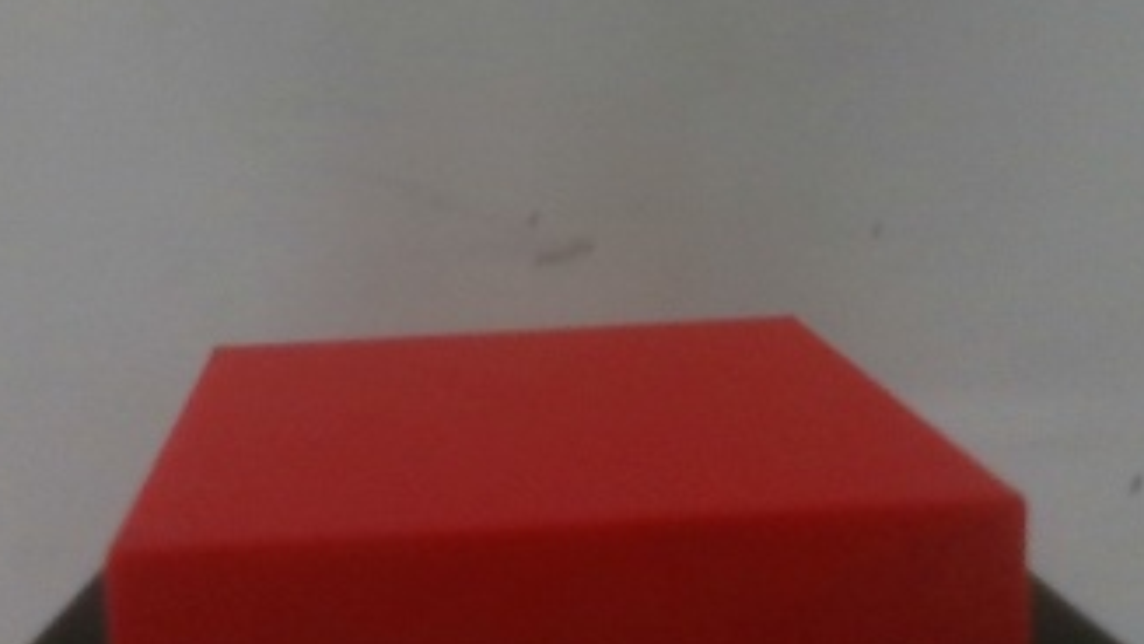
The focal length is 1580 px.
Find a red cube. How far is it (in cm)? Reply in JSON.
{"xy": [572, 586], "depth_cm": 8.8}
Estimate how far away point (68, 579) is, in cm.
16.5
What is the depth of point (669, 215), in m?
0.164
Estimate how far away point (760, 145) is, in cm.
16.4
